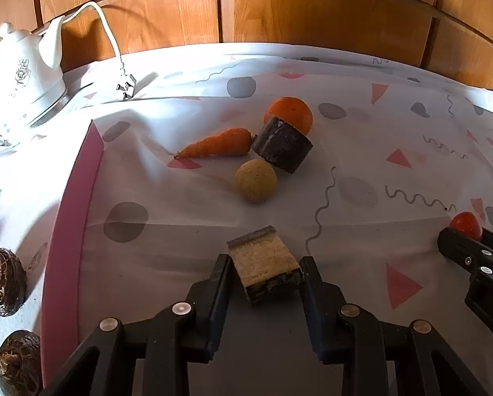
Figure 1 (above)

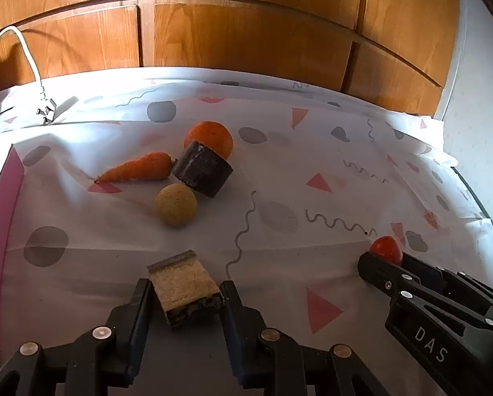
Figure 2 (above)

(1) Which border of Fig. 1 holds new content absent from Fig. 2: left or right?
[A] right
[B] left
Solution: B
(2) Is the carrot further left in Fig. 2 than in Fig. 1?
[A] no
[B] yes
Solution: B
